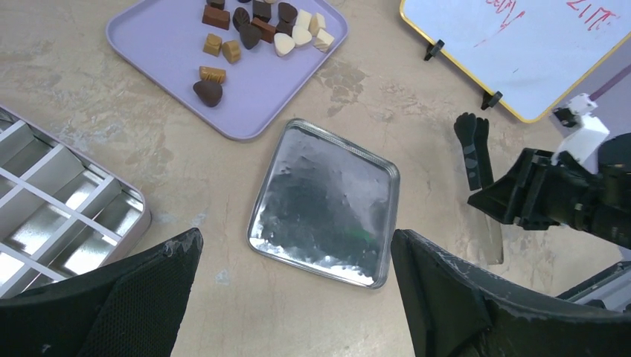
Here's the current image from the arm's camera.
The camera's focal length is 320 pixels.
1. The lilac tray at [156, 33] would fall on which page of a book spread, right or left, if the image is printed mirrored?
Right
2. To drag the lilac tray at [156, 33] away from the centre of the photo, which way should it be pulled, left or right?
Left
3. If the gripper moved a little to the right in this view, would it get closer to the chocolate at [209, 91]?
No
